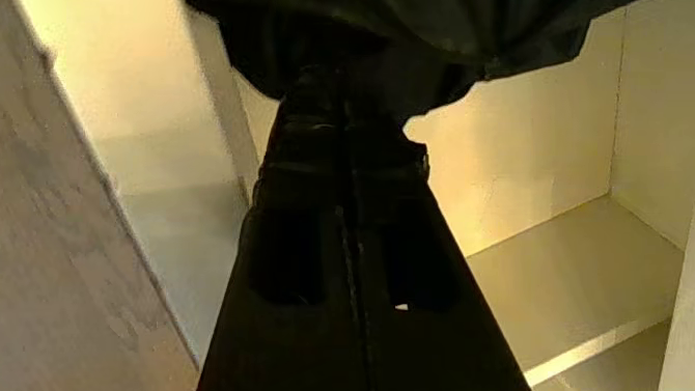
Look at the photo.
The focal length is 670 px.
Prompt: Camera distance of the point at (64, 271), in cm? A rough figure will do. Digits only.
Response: 60

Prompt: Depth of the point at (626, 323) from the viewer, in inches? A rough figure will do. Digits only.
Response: 12

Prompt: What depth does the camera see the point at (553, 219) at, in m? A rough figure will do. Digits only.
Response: 0.35

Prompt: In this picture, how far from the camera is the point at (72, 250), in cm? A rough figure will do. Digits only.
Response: 59

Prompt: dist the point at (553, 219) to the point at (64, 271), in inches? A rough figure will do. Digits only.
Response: 18

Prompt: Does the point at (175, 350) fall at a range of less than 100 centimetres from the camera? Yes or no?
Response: yes

